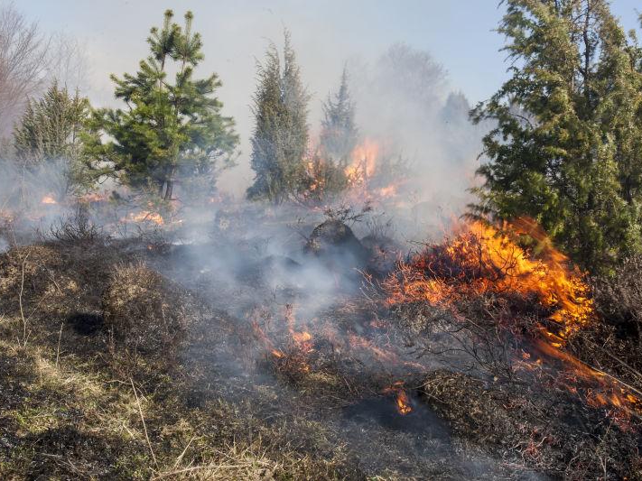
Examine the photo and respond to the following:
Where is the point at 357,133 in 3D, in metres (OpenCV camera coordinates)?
(2.51, -7.41, 27.82)

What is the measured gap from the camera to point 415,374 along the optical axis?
587cm

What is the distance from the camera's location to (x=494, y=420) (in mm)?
4612

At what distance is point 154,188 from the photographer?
1508cm

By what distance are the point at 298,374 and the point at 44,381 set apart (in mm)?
3004

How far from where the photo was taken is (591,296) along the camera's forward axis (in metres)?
6.05

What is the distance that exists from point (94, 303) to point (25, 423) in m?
3.60

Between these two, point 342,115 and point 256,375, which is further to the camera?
point 342,115

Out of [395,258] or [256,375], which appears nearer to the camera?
[256,375]

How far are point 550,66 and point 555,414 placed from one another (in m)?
6.49

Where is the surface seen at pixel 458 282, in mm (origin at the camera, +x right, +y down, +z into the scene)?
(2986, 922, 8689)

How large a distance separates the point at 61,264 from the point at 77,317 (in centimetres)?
223

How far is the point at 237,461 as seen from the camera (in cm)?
370

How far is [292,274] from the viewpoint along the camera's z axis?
385 inches

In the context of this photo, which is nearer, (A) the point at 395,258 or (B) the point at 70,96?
(A) the point at 395,258

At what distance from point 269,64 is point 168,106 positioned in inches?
220

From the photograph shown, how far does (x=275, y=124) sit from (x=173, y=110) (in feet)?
14.3

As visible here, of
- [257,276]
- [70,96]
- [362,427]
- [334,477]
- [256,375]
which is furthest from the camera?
[70,96]

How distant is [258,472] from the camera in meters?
3.59

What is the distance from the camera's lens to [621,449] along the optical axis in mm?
4282

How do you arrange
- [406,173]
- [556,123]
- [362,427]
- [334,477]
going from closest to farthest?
1. [334,477]
2. [362,427]
3. [556,123]
4. [406,173]

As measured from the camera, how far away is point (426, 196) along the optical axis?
73.3 ft

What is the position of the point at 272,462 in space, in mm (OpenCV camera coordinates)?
(-448, 2052, 3755)
